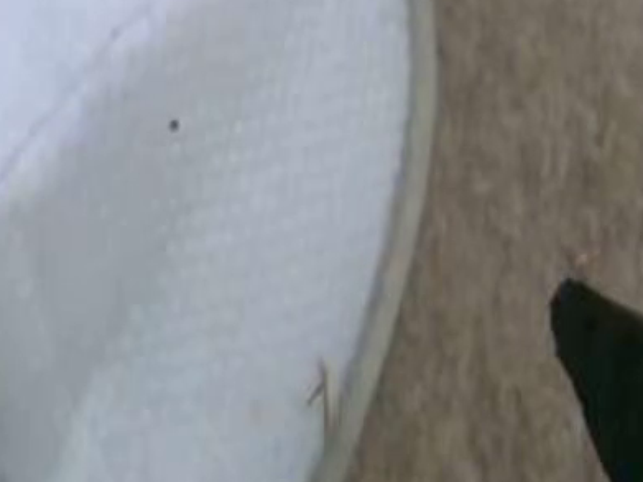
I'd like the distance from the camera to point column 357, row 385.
15 centimetres
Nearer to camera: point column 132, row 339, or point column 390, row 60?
point column 132, row 339
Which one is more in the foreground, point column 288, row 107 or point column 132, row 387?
point column 132, row 387
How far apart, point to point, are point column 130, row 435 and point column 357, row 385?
5 centimetres
